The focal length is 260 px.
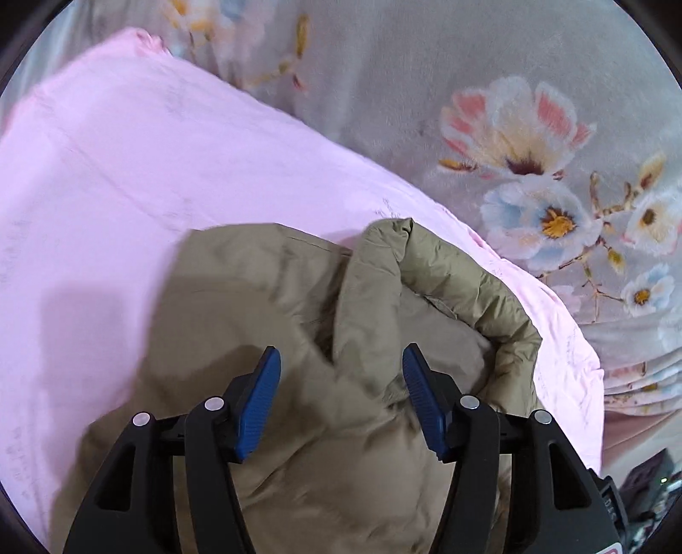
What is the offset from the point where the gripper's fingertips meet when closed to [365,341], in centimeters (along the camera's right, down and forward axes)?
(1.6, 0.3, 4.5)

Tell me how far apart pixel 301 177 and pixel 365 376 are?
22.1cm

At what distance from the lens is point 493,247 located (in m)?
0.42

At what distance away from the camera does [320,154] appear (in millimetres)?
307

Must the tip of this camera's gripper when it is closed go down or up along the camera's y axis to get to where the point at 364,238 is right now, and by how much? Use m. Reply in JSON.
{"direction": "up", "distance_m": 0.074}

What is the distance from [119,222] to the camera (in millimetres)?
166

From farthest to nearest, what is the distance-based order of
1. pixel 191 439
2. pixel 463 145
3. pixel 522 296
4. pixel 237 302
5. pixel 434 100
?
pixel 522 296
pixel 463 145
pixel 434 100
pixel 237 302
pixel 191 439

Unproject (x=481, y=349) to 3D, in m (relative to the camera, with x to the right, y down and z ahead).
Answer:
(0.154, 0.070, 0.257)

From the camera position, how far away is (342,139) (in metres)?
0.35

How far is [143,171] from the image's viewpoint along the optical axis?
187 millimetres

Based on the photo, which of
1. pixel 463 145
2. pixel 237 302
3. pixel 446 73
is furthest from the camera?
pixel 463 145

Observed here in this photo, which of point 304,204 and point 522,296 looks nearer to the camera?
point 304,204

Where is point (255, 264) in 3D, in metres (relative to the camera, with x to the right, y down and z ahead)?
(-0.064, -0.016, 0.187)

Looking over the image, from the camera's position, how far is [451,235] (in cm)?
35.4

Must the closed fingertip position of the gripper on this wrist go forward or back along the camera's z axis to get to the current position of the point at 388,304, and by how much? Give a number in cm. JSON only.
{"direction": "forward", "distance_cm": 6.2}

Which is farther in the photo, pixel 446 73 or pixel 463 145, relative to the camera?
pixel 463 145

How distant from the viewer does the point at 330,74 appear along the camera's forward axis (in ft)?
0.86

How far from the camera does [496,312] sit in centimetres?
24.3

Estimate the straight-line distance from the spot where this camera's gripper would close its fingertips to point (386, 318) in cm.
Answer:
6.7

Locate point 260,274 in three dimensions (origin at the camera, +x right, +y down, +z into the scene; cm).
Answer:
(-6.0, -0.8, 18.5)

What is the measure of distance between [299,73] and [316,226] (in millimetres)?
237

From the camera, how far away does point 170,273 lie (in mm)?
160

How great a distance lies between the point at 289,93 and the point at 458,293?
350 millimetres

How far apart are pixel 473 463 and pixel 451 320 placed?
0.732ft

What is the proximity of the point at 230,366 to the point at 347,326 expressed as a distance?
8.1 cm

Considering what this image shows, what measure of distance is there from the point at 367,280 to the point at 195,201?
0.17 m
